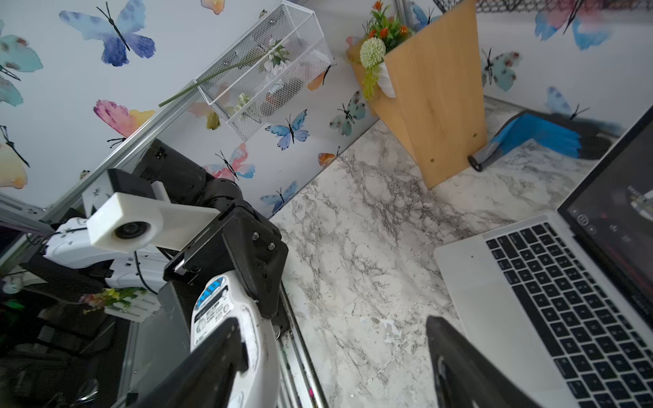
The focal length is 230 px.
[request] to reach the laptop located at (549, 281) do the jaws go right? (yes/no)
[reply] Yes
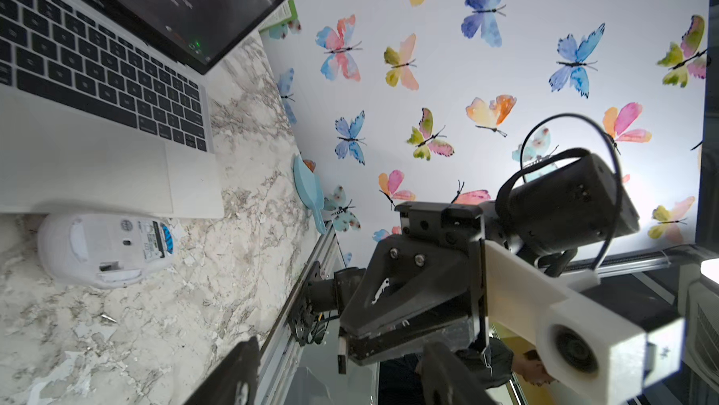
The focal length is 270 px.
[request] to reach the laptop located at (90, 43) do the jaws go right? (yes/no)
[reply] No
